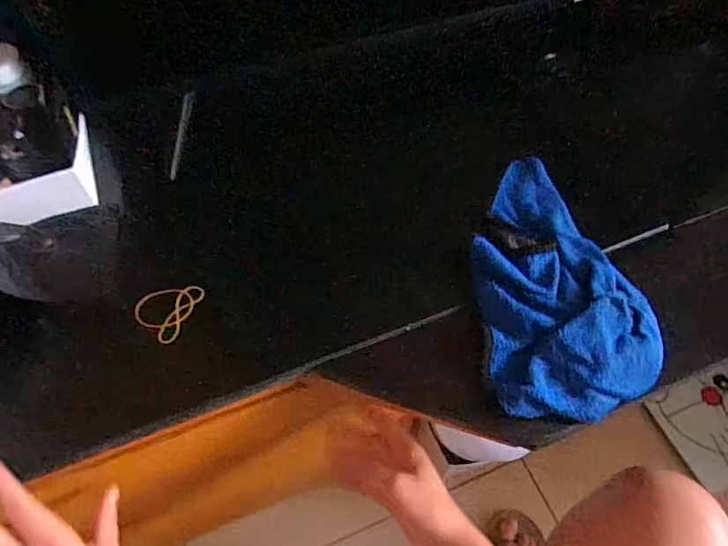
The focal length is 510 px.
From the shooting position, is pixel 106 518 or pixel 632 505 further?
pixel 632 505

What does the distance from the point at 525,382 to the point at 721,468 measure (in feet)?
2.44

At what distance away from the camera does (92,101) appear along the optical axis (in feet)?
1.67

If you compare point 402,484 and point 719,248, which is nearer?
point 402,484

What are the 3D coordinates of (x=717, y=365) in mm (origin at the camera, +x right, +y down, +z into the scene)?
(679, 177, 978)

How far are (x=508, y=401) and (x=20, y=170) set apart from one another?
486mm

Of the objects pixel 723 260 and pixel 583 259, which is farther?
pixel 723 260

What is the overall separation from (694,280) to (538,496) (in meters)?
0.51

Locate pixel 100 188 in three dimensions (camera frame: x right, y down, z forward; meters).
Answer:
(-0.281, -0.089, 0.541)

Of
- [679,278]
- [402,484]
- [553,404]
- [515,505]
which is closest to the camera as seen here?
[553,404]

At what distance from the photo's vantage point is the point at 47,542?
363 mm

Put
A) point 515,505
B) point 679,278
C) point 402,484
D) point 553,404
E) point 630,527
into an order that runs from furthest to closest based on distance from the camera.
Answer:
1. point 679,278
2. point 515,505
3. point 630,527
4. point 402,484
5. point 553,404

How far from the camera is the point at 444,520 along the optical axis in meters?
0.42

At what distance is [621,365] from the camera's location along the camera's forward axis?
0.41 m

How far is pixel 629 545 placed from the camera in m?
0.51

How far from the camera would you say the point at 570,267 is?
18.42 inches

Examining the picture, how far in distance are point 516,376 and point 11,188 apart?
490 mm

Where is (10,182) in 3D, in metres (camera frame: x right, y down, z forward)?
(-0.334, -0.085, 0.480)

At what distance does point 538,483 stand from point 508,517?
3.48 inches

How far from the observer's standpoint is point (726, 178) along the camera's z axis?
89.9cm

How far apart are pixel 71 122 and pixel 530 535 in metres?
0.88

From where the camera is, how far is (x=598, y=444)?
0.94m

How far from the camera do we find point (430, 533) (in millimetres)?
417
